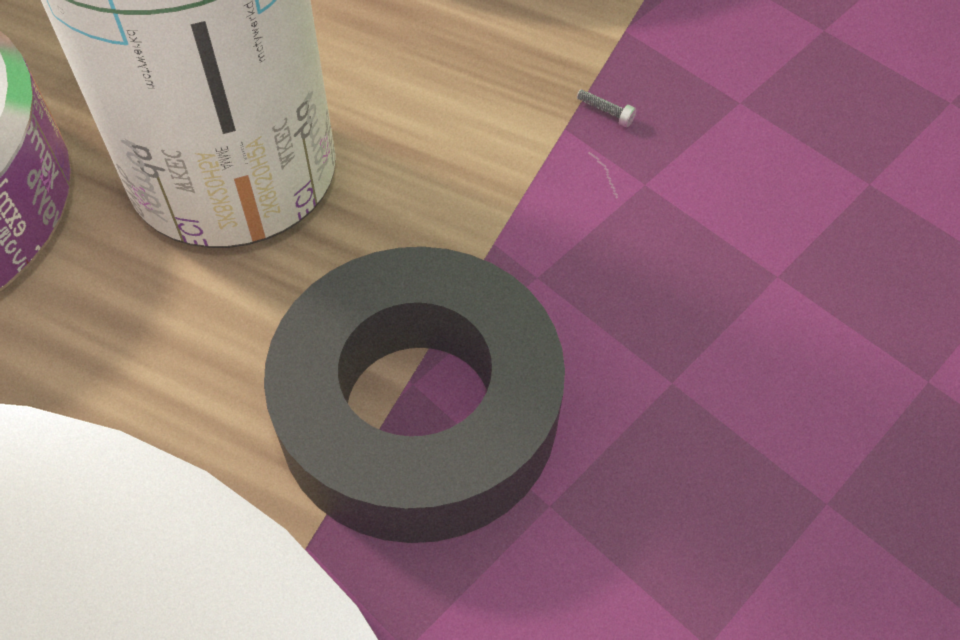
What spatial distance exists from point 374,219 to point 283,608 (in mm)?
104

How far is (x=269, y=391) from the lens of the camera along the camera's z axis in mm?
200

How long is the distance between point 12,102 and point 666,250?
15.7cm

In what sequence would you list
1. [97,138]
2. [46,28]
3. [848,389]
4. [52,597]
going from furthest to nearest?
[46,28]
[97,138]
[848,389]
[52,597]

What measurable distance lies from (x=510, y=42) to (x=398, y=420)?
0.125m

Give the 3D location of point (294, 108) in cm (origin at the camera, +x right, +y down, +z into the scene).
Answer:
(-4.1, -4.6, 21.6)

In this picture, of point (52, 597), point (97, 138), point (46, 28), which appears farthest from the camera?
point (46, 28)

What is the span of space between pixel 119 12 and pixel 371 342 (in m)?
0.084

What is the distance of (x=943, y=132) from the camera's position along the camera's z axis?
26.8cm

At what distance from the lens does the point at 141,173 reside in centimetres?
22.0

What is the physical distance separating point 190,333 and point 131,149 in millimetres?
44

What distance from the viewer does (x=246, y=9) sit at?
0.187 m

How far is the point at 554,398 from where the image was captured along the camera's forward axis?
0.200 meters

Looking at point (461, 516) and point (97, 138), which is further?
point (97, 138)

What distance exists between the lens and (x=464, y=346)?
22.1 centimetres

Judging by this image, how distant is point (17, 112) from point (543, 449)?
14.0 centimetres

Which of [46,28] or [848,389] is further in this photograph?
[46,28]

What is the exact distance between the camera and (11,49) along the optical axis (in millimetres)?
234

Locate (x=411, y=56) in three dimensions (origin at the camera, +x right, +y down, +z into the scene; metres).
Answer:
(-0.020, -0.075, 0.281)

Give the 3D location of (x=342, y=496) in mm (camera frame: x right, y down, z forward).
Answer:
(-27, 34, 190)

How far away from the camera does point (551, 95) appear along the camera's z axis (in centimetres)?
27.3

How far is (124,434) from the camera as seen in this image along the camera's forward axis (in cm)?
20.0

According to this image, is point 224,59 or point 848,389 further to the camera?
point 848,389
